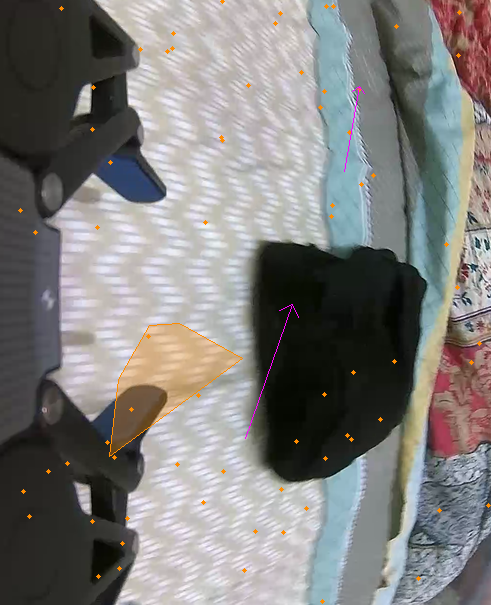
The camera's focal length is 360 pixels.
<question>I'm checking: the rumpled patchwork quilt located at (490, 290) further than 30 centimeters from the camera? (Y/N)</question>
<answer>Y</answer>
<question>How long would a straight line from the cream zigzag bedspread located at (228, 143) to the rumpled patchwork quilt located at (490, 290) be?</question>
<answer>46 centimeters</answer>
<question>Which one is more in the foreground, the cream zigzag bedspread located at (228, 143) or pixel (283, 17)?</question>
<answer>the cream zigzag bedspread located at (228, 143)</answer>
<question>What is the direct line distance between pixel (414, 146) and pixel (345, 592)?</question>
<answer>73 centimeters</answer>
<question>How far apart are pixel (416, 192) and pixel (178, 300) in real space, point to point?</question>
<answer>40 centimeters</answer>
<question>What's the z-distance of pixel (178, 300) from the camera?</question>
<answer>25 centimeters</answer>
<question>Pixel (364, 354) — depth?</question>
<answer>29 centimeters</answer>
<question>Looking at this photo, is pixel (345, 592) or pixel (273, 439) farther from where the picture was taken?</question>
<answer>pixel (345, 592)</answer>
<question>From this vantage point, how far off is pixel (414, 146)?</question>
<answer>47 centimeters</answer>
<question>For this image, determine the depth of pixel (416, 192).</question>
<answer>47 centimeters</answer>
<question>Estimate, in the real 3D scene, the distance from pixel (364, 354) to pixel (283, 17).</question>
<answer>36 centimeters</answer>
